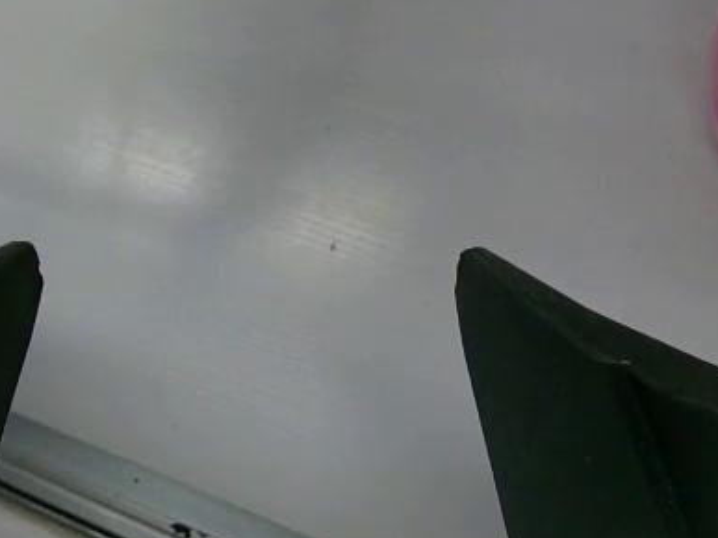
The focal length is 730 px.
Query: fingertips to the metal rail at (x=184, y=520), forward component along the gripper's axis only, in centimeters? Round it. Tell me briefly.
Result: The metal rail at (x=184, y=520) is 2 centimetres ahead.
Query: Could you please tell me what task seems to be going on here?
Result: The open gripper is over a mostly bare pale surface, but the photo doesn't show what task it is doing.
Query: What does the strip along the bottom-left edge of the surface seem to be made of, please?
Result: Apparently metal
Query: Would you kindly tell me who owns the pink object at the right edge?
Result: I'm sorry, but the photo can't tell me who owns it.
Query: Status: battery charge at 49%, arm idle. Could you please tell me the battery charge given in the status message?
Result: 49%
